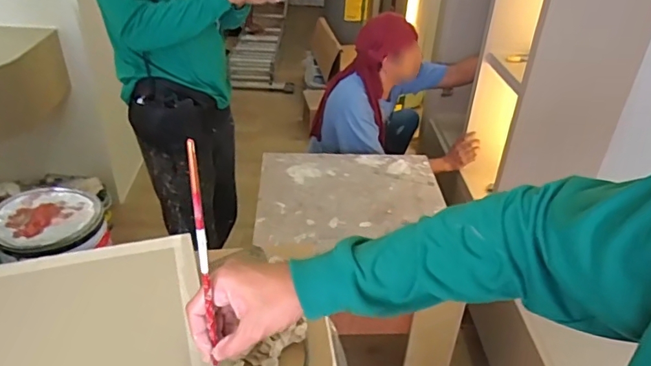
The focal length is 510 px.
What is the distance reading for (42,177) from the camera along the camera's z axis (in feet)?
7.704

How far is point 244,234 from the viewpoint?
7.920ft

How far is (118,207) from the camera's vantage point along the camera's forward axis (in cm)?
236.3

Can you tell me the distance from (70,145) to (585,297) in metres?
2.373

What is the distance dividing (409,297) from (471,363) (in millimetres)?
1334

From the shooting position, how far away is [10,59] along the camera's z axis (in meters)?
2.005

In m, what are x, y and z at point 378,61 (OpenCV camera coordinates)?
(0.187, -0.419, 1.768)

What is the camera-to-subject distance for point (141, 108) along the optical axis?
1.345 metres

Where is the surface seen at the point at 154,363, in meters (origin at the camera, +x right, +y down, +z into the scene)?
(-0.219, 0.233, 0.654)

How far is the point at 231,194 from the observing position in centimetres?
175.6

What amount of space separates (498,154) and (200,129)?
1.075 metres

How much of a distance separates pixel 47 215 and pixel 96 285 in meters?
0.223

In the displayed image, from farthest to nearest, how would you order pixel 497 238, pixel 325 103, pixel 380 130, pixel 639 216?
pixel 325 103 → pixel 380 130 → pixel 497 238 → pixel 639 216

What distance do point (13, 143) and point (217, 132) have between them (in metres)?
1.203

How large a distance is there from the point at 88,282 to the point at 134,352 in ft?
0.365

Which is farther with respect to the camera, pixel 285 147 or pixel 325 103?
pixel 285 147

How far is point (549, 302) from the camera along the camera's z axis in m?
0.469

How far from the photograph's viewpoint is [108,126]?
2.348m

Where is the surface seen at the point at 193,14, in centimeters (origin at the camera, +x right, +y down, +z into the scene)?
(-31.5, -40.4, 124.5)

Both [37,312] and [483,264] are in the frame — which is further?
[37,312]

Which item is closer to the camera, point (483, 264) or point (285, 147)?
point (483, 264)

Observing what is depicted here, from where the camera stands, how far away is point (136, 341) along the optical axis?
0.660 metres

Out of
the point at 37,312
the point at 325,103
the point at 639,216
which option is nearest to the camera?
the point at 639,216
